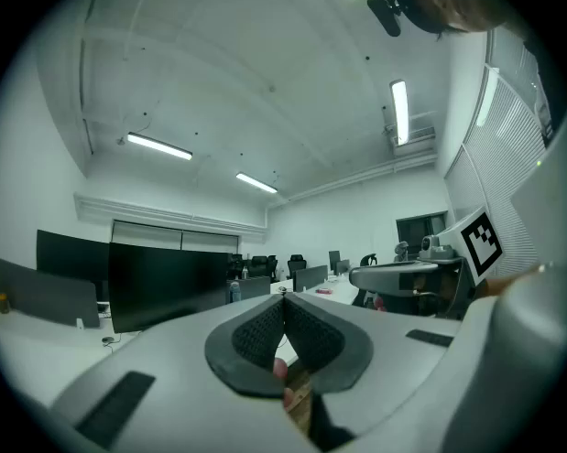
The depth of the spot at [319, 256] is 3.6m.
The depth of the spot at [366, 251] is 2.9m.
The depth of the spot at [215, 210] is 3.7m.
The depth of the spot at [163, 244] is 2.9m.
